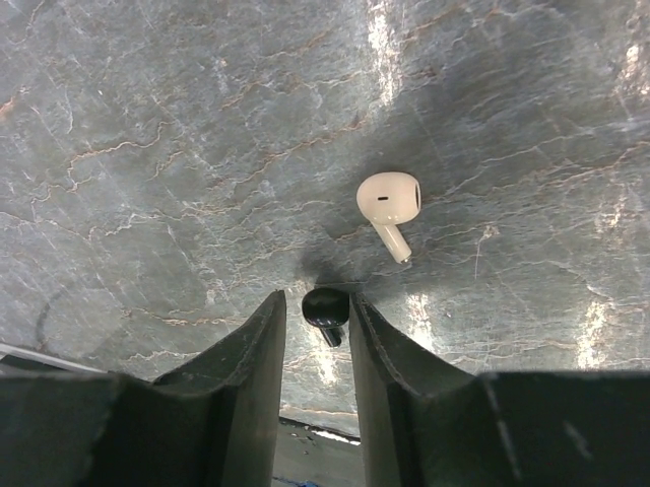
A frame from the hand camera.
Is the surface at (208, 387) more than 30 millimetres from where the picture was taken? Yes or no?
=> Yes
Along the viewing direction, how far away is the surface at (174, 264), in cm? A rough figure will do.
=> Seen from the camera, the surface at (174, 264) lies at a depth of 18 centimetres.
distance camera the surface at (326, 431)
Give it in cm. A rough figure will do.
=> In this image, the depth of the surface at (326, 431) is roughly 21 centimetres.
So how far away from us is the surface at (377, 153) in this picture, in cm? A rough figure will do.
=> The surface at (377, 153) sits 12 centimetres from the camera.
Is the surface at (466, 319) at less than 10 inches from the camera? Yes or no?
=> Yes
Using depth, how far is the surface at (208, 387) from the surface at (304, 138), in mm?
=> distance from the surface at (208, 387) to the surface at (304, 138) is roughly 82 millimetres
